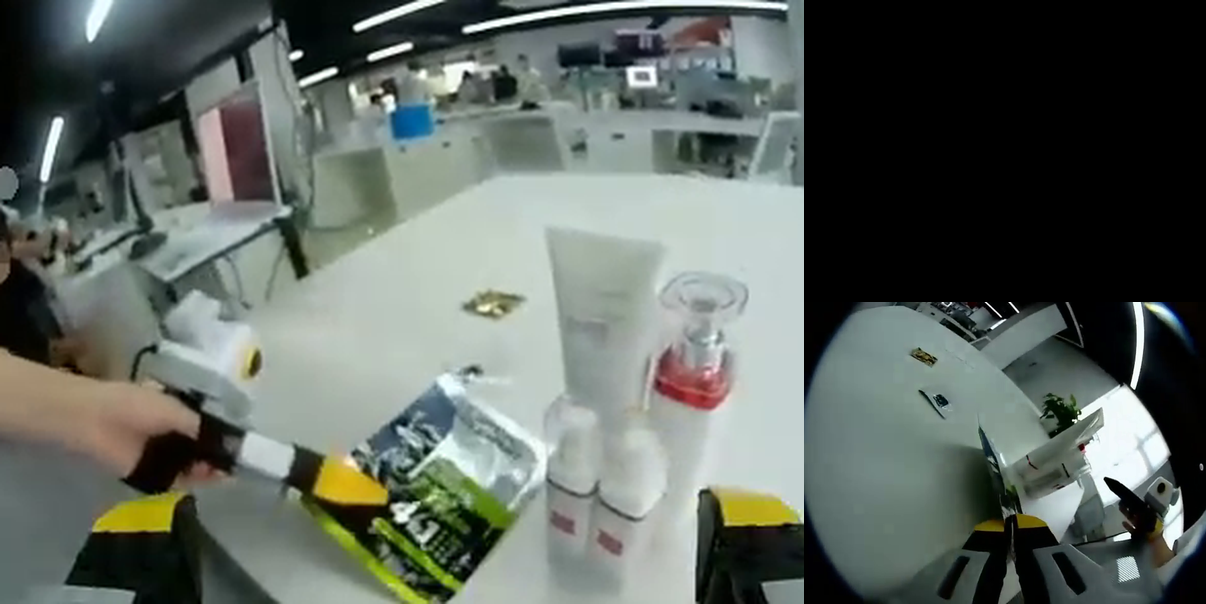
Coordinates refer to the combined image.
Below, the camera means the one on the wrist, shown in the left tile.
the surface at x=353, y=101 distance to camera (meters): 5.1
camera depth of the tall white tube near x=600, y=319 (meters): 0.2
the small gold packet near x=493, y=303 camera depth (meters): 0.5
the surface at x=185, y=129 z-depth (meters): 4.5
nearest pick (the surface at x=212, y=48, the surface at x=546, y=49): surface at x=212, y=48
the surface at x=159, y=444/the surface at x=623, y=172 farther from lens: surface at x=623, y=172
